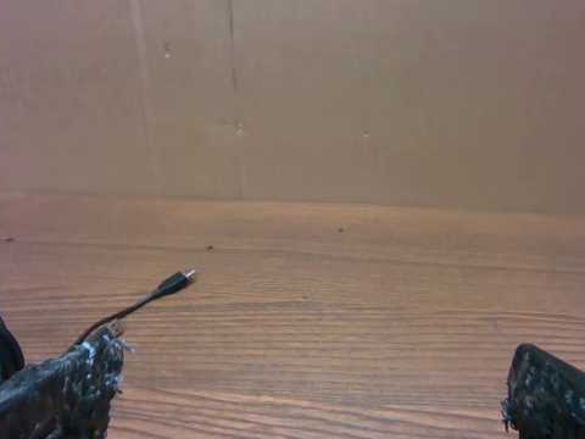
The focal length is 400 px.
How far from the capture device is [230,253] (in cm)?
50.0

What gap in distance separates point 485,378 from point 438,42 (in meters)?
0.426

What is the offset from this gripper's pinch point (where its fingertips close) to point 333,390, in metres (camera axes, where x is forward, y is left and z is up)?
(0.212, -0.026, -0.099)

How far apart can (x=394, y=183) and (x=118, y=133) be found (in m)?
0.443

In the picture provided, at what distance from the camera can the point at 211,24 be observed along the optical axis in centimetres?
55.5

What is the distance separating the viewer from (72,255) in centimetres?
50.7

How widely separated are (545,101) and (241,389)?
0.539 m

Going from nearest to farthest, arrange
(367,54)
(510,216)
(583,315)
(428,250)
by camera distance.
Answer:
(583,315) → (428,250) → (367,54) → (510,216)

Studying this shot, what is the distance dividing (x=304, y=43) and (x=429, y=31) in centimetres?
17.0

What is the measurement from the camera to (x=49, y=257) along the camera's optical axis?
50.6 centimetres

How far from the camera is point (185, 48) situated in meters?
0.573

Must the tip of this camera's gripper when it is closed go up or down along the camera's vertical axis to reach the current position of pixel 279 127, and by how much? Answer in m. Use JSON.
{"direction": "up", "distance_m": 0.174}

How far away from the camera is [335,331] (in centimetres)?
36.6

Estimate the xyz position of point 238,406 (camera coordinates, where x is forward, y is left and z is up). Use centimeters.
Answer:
(29.8, 4.0, -14.0)

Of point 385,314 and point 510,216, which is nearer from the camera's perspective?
point 385,314

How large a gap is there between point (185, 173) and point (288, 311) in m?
0.353

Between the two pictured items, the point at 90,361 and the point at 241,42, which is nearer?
the point at 90,361

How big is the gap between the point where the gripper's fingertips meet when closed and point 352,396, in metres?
0.233

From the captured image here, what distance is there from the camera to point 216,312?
39.8 centimetres

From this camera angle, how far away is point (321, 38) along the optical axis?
54.0cm

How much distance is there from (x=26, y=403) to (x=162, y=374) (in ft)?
0.938

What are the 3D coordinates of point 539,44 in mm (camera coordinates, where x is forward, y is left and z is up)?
(500, -328, 233)

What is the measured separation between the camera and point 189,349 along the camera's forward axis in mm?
354

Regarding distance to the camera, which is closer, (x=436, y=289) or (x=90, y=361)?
(x=90, y=361)

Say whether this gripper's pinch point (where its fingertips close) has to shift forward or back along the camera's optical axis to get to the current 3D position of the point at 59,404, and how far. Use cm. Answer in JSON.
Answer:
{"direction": "back", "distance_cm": 2.0}

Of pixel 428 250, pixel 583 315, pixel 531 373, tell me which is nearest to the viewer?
pixel 531 373

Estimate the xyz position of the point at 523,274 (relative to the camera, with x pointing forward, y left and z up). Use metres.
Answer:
(0.436, -0.266, -0.064)
